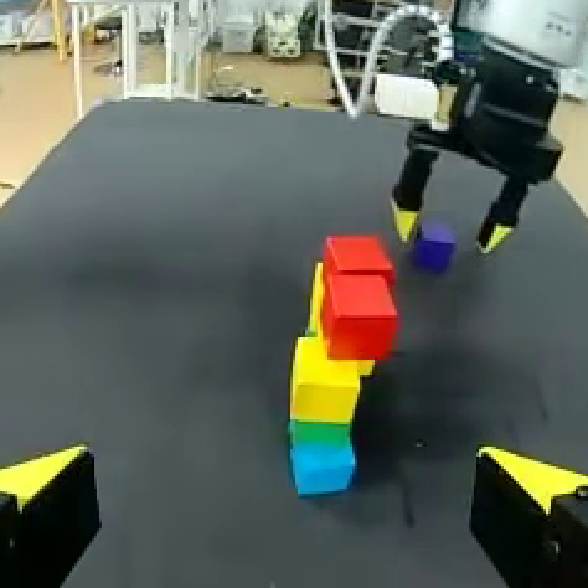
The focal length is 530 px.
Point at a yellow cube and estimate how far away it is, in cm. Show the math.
Location: (323, 395)
Endpoints: (294, 378), (358, 382)
Size in pixels = sqrt((358 - 294)**2 + (382 - 378)**2) = 64 px
Actual size ~ 3.1 cm
Depth = focal length * actual size / size in pixels = 530 * 3.1 / 64 = 25.7 cm
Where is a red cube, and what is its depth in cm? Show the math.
Location: (356, 308)
Endpoints: (360, 276), (360, 358)
Size in pixels = 358 - 276 = 82 px
Actual size ~ 3.9 cm
Depth = focal length * actual size / size in pixels = 530 * 3.9 / 82 = 25.2 cm
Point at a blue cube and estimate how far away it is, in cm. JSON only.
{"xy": [323, 465], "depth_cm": 27.0}
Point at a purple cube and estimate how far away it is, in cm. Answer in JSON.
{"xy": [432, 239], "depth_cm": 46.0}
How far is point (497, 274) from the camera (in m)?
0.479
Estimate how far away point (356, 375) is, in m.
0.247
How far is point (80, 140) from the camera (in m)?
0.630
